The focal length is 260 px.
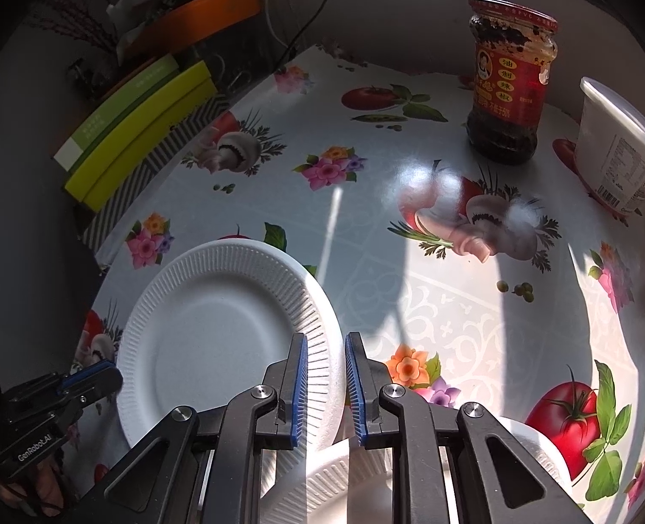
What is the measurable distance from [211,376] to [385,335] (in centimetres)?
10.5

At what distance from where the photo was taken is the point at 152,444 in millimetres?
48

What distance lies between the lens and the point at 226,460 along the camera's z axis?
0.046m

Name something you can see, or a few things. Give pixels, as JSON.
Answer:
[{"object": "chili sauce jar", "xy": [510, 79]}, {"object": "white tub", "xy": [616, 147]}]

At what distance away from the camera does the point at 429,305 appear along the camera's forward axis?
13.1 cm

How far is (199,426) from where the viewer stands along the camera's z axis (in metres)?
0.063

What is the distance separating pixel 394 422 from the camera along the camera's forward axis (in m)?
0.066

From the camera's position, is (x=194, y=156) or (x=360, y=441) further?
(x=194, y=156)

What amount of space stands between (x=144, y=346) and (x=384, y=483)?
7.07 inches

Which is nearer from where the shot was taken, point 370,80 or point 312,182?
point 312,182

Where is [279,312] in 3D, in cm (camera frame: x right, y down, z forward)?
(-2.4, 2.8, 14.1)

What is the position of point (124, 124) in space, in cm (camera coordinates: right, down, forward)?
(-27.0, -19.2, 24.3)

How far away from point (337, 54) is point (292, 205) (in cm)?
30.0

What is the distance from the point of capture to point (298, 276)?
142mm

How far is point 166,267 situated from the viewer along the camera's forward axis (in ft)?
0.555

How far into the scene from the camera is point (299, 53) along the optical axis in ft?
0.887

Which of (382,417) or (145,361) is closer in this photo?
(382,417)

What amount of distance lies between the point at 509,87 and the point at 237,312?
0.236 meters
